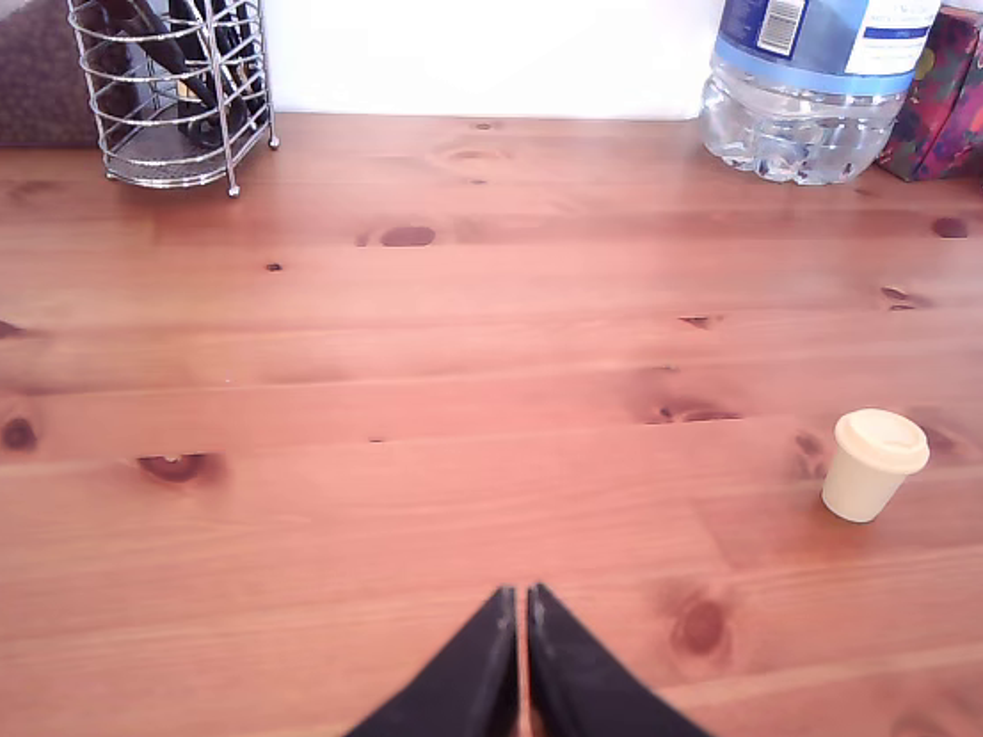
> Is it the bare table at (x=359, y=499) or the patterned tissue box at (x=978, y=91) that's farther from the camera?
The patterned tissue box
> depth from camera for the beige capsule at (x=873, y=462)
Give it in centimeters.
32.9 centimeters
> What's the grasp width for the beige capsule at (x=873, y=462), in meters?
0.049 meters
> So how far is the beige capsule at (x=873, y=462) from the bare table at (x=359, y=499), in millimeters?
213 millimeters
